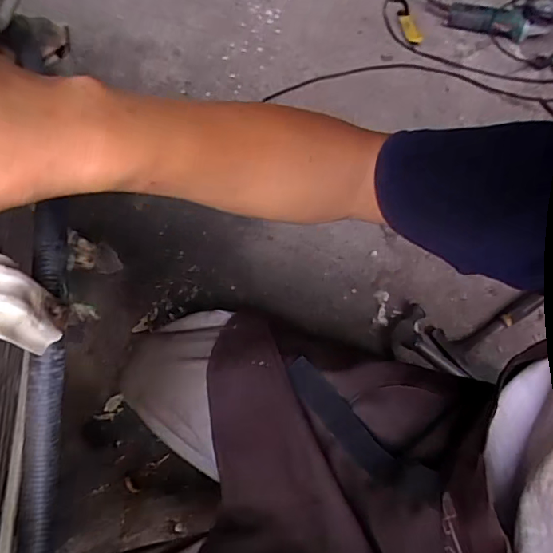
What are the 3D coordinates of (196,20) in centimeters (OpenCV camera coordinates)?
(-21.7, -69.8, 134.0)

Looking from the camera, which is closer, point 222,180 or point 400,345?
point 222,180

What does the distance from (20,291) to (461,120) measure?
1.12 m

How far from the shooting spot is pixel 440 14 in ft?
4.21

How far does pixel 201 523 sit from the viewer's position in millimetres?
798

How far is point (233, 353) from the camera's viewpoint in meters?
0.58

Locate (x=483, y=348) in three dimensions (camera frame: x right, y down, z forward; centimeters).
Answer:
(37.3, 12.9, 87.9)

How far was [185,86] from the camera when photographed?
1.25 m

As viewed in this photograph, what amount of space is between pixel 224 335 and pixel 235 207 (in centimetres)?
33.3

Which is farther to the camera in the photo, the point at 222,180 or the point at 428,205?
the point at 428,205

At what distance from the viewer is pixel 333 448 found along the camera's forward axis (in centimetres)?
51.0

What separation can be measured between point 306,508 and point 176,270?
1.992ft

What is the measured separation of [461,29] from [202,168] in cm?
127.9

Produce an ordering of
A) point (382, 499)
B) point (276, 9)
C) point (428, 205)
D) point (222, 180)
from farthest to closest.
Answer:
point (276, 9)
point (382, 499)
point (428, 205)
point (222, 180)

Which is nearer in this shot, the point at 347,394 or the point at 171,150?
the point at 171,150

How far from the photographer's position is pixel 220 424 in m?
0.57

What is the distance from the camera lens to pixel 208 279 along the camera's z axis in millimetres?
984

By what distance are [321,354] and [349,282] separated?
16.40 inches

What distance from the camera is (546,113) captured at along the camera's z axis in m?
1.15

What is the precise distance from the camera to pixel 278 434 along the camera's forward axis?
1.766 feet

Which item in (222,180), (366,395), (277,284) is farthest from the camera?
(277,284)

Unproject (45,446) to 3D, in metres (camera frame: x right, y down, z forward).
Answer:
(-0.141, 0.104, 0.305)

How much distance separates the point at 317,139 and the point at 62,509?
0.76 meters
